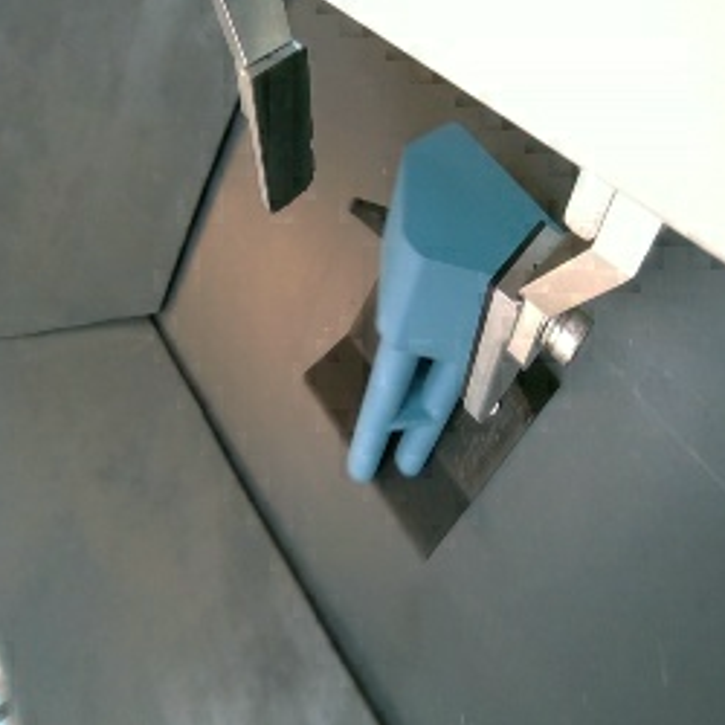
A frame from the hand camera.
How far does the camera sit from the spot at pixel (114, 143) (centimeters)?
36.6 cm or so.
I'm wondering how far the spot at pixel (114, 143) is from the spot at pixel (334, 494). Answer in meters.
Close to 0.280 m.
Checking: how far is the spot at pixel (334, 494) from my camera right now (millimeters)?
348 mm.
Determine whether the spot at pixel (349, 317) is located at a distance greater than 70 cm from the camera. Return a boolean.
false
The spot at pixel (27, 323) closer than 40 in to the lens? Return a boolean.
true
